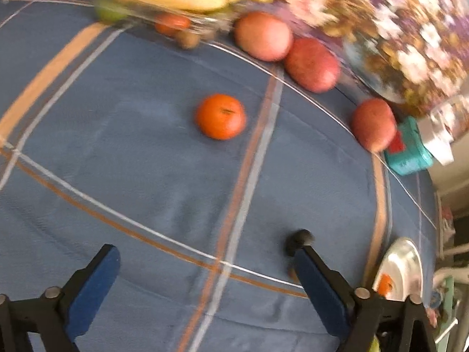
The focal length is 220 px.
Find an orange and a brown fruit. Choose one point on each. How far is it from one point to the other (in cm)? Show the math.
Orange: at (220, 115), depth ~ 16.5 cm
Brown fruit: at (309, 62), depth ~ 21.7 cm
Difference across the image ~ 15.0 cm
Depth difference = 21.7 - 16.5 = 5.2 cm
Distance = sqrt(difference across the image**2 + depth difference**2) = sqrt(15.0**2 + 5.2**2) = 15.9 cm
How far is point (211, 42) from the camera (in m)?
0.225
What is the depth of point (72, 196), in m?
0.139
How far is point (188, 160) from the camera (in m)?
0.174
